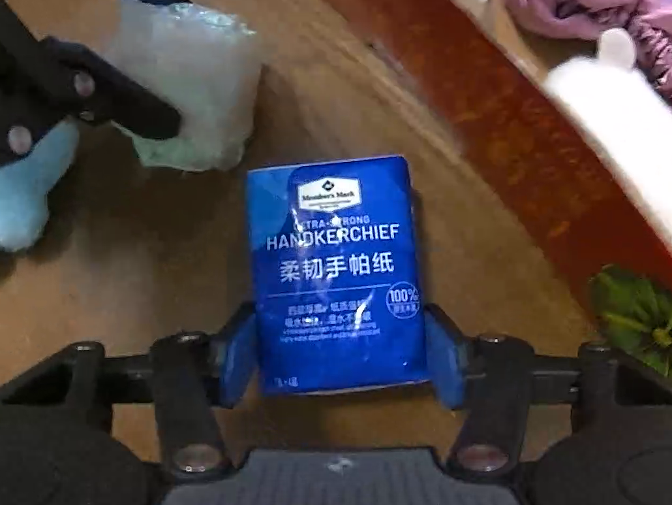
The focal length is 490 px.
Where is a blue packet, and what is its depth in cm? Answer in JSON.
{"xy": [331, 229], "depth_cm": 14.0}
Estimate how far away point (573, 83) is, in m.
0.15
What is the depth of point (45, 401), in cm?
7.3
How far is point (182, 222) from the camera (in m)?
0.18
